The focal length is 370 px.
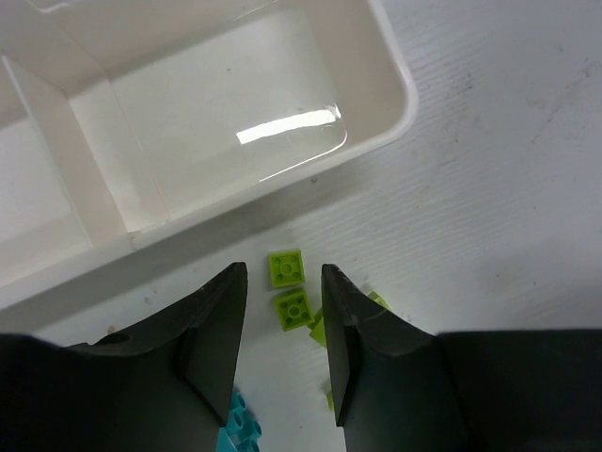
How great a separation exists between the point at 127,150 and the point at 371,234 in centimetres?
12.9

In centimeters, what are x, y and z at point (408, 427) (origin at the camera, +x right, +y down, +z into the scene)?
(1.4, 2.6, 4.8)

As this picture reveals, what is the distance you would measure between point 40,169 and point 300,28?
145 millimetres

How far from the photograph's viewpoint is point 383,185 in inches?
7.45

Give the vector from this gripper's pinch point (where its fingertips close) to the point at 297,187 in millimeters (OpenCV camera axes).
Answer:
(3, -38, 38)

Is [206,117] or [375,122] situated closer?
[375,122]

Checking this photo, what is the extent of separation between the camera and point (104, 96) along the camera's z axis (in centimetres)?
17.8

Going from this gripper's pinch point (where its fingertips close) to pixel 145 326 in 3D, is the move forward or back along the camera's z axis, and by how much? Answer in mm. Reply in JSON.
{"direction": "back", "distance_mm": 66}

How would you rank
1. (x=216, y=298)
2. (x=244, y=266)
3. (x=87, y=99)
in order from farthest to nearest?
(x=87, y=99) > (x=244, y=266) > (x=216, y=298)

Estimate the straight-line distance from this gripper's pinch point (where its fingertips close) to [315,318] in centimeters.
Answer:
4.5

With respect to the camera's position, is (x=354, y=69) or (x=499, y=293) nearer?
(x=354, y=69)

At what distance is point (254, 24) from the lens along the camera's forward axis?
181mm

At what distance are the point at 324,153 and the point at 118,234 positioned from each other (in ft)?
0.347

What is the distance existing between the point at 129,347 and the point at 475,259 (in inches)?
6.96

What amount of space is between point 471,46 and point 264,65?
0.107m

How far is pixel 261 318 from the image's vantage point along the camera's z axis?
19.0 cm

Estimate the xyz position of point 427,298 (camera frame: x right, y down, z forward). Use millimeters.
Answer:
(65, 36, 193)

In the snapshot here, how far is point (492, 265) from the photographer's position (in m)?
0.194

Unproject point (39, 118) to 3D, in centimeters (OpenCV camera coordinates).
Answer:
(-10.4, -4.4, 14.3)

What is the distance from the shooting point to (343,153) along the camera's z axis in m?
0.130

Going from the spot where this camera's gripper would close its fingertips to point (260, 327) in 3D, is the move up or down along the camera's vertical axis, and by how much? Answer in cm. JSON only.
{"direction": "down", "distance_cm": 3.3}

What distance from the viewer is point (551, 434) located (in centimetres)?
2.9

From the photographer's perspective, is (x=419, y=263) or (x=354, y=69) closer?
(x=354, y=69)

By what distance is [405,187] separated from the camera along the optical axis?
19.0 centimetres

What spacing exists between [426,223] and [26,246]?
0.201 metres

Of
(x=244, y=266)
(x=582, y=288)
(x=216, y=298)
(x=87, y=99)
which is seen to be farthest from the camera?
(x=582, y=288)

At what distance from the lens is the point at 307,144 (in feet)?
0.608
